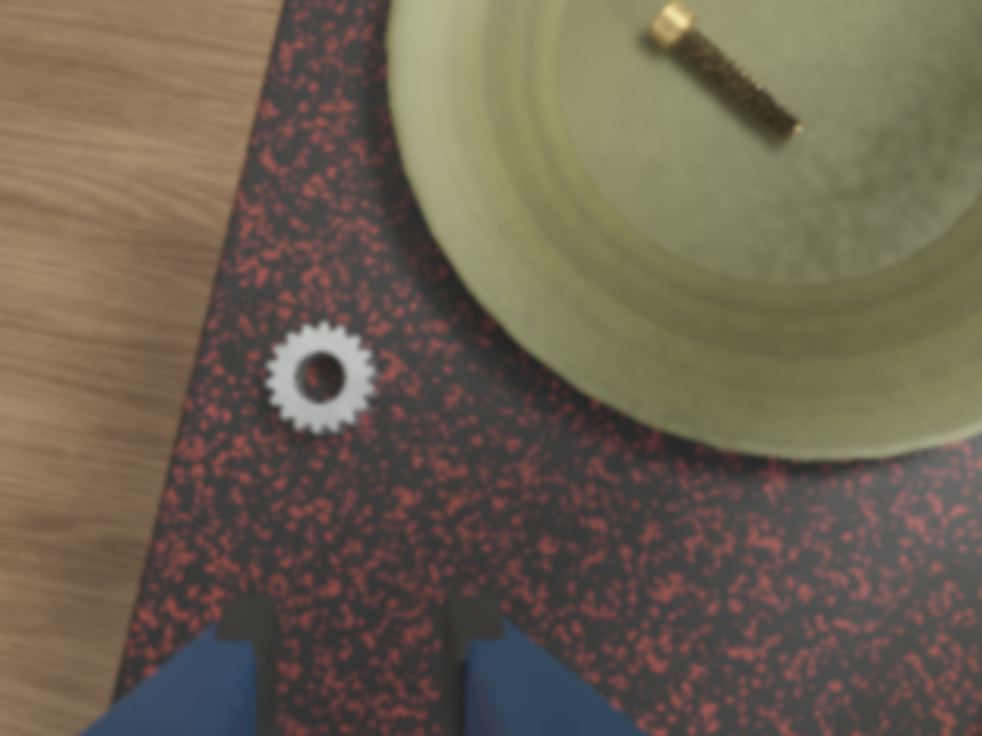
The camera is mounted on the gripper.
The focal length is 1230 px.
Question: Is the spot at (746, 620) left or right of the gripper, and by how much? Answer in inches.
Answer: 3.9 inches right

Question: I want to touch the bolt. How should I move, in my own frame? Answer in inches.
Answer: 3.9 inches right, 3.2 inches up, 7.9 inches forward

Question: How much left-right adjustment before the fingers are lined up with the gear? Answer in inches.
Answer: 0.6 inches left

Question: The spot at (544, 633) within 10 inches of the fingers' ends?
Answer: yes

